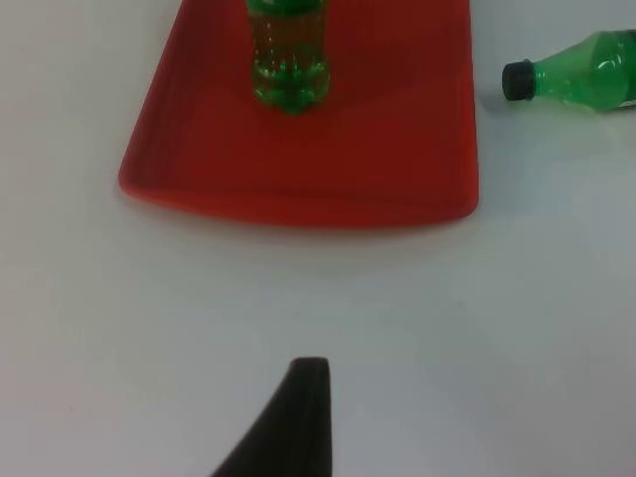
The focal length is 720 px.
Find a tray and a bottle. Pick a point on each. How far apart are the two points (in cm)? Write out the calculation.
Tray: at (384, 156), depth ≈ 54.1 cm
Bottle: at (618, 68), depth ≈ 54.2 cm
Offset in the image plane ≈ 18.7 cm
Depth offset = 54.2 - 54.1 = 0.1 cm
Total distance = sqrt(offset in the image plane^2 + depth offset^2) = sqrt(18.7^2 + 0.1^2) = 18.7 cm
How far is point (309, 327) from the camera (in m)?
0.45
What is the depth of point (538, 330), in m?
0.45
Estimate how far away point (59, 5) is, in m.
0.66
